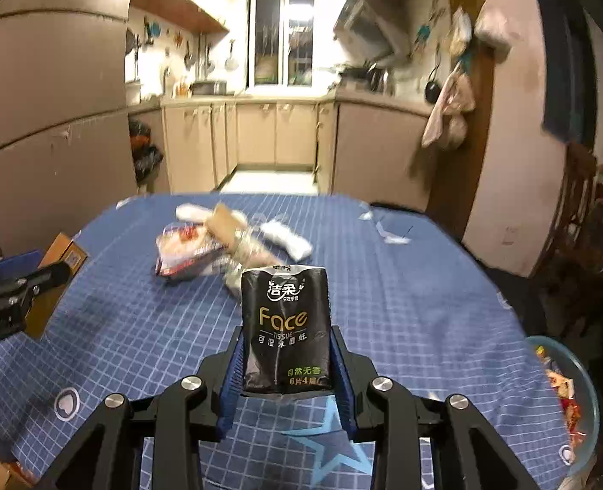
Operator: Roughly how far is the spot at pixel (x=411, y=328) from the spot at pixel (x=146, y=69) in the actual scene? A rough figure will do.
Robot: 224 centimeters.
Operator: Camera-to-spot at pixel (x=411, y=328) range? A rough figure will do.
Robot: 25 centimeters.
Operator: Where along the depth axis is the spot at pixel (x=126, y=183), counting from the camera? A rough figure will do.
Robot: 74 centimeters.
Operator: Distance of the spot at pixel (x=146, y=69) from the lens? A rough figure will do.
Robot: 141 centimeters.
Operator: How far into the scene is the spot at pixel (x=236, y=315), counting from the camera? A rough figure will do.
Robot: 26 centimeters.
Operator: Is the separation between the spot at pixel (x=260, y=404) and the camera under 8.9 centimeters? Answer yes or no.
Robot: No.
